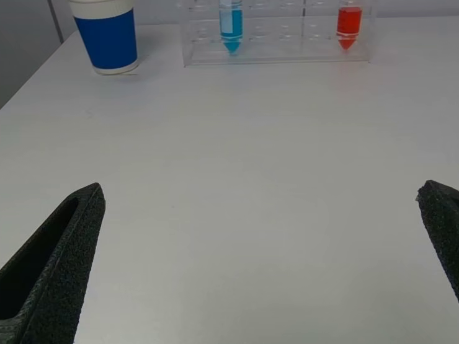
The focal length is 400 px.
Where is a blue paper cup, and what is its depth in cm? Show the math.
Position in the image: (110, 49)
Edge pixels: (80, 31), (134, 27)
Size in the image = sqrt((134 - 80)^2 + (31 - 27)^2) = 54 px
Actual size ≈ 6.4 cm
Distance from the camera = focal length * actual size / size in the image = 400 * 6.4 / 54 = 47.4 cm
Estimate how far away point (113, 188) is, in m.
0.342
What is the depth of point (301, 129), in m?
0.398
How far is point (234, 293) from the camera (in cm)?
25.8
